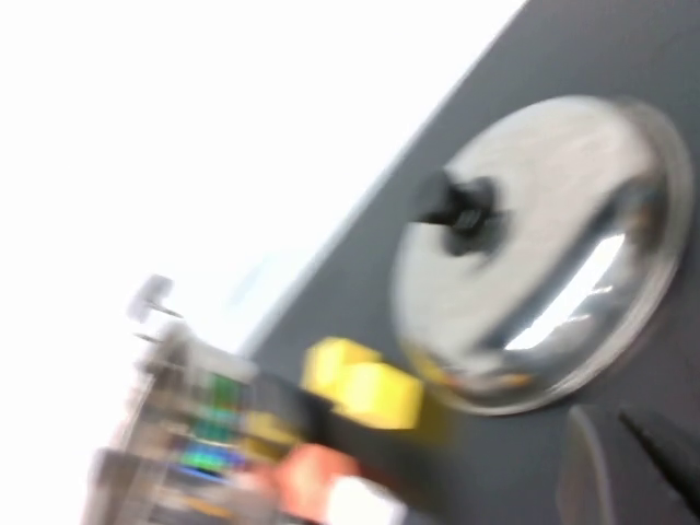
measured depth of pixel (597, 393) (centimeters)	32.7
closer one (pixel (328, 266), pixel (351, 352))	pixel (351, 352)
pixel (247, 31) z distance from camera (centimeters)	60.6
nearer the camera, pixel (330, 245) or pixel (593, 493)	pixel (593, 493)
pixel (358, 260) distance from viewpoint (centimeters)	64.4
